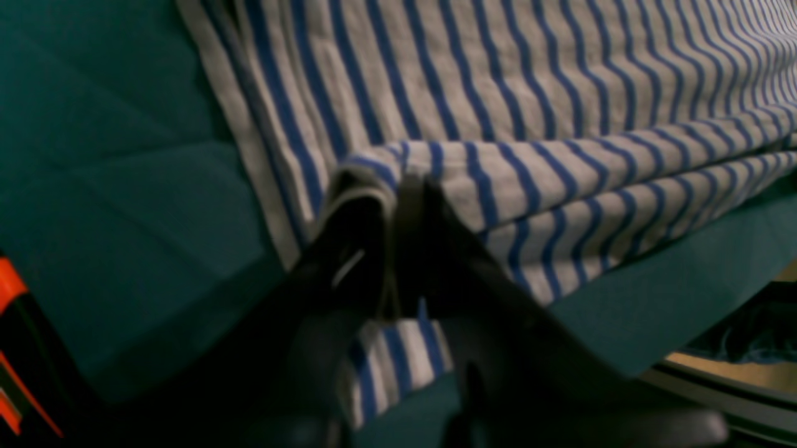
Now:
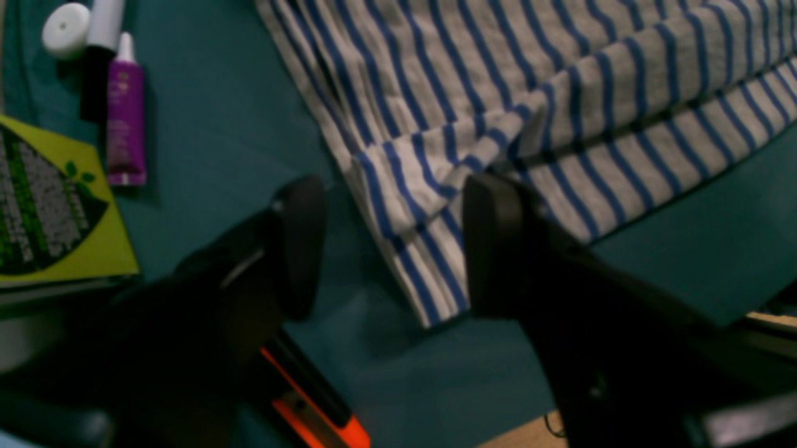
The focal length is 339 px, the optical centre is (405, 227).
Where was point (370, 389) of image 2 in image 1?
out of view
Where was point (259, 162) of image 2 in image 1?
[78, 89]
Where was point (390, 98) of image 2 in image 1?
[316, 40]
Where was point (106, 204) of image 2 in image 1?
out of view
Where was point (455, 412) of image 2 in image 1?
out of view
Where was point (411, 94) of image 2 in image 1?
[347, 43]
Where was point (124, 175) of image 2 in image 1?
out of view
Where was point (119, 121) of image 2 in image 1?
out of view
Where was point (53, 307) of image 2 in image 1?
out of view
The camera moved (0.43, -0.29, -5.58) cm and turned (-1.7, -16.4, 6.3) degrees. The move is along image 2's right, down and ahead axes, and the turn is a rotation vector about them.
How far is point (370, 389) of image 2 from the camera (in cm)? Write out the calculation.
In image 1: out of view, so can't triangulate
Depth by eye ≈ 19.7 cm
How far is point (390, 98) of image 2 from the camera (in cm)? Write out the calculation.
In image 1: (316, 40)
Lens distortion: small
Without the rotation = (316, 40) rotated by (1.7, 16.4, -6.3) degrees = (394, 40)
Parallax in y = 40 − 98 = -58 px
Pixels from centre = 40 − 227 = -187 px
Depth = (focal length × move down − pixels from centre × move ahead) / parallax = (339 × (-0.29) − (-187) × (-5.58)) / (-58) = (-98.31 − 1043.46) / (-58) = -1141.77 / (-58) = 19.7 cm
